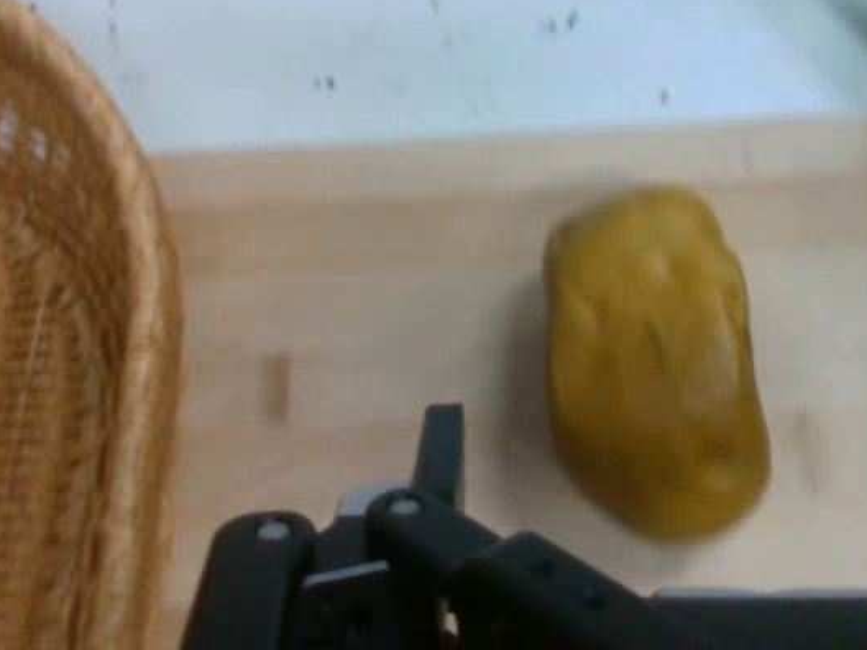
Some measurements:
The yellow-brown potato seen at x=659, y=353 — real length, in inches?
3.5 inches

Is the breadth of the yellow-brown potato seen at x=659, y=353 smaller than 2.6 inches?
yes

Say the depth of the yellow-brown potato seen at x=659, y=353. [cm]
23.7 centimeters

